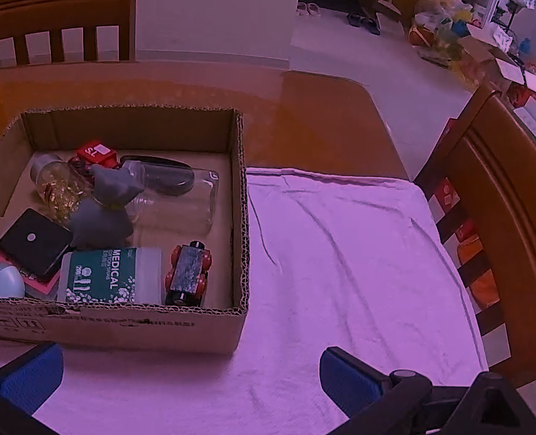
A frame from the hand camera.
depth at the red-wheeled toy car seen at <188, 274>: 29.1 cm
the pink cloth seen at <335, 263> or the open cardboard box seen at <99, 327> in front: The open cardboard box
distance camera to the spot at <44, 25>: 70.3 cm
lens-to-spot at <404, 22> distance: 322.6 cm
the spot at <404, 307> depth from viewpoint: 37.4 cm
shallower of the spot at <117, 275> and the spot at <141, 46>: The spot at <117, 275>
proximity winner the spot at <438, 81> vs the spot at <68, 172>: The spot at <68, 172>
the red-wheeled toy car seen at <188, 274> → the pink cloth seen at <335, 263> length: 16.4 cm
